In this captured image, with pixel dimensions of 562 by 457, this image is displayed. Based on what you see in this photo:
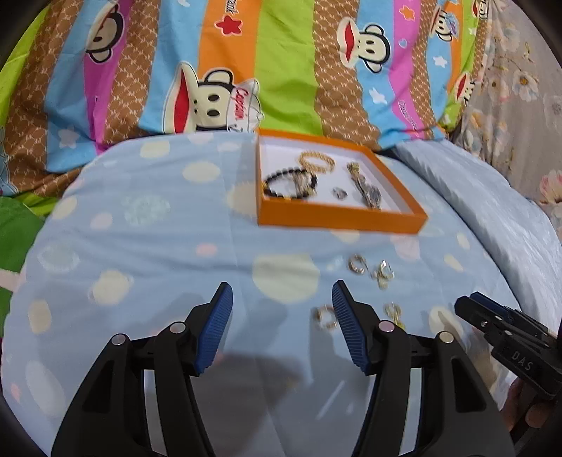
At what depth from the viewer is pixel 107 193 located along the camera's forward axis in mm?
200

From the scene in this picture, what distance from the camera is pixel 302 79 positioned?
410 mm

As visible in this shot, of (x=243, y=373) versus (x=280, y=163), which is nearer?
(x=243, y=373)

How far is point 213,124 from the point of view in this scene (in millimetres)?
379

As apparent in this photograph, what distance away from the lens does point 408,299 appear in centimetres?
16.9

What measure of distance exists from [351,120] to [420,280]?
0.406 meters

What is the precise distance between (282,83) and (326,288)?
43.8 centimetres

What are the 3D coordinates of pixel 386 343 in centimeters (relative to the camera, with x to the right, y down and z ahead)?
(4.0, 4.3, 6.6)

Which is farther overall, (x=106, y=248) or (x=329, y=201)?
(x=329, y=201)

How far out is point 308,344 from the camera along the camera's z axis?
132 mm

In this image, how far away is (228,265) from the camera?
0.168m

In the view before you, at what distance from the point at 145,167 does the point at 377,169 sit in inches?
14.19

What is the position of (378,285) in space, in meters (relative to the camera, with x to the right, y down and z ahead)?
(0.088, 0.051, 0.176)

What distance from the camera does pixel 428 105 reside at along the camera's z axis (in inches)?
22.16

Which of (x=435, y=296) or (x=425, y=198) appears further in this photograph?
(x=425, y=198)

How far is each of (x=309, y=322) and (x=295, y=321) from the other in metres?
0.010

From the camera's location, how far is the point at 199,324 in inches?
3.11

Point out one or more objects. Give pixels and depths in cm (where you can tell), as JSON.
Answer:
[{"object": "gold bangle", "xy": [316, 162]}, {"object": "small gold ring", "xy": [325, 315]}, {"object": "black bead bracelet", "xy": [290, 183]}, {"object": "pale blue dotted bed cover", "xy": [158, 246], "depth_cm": 16.7}]
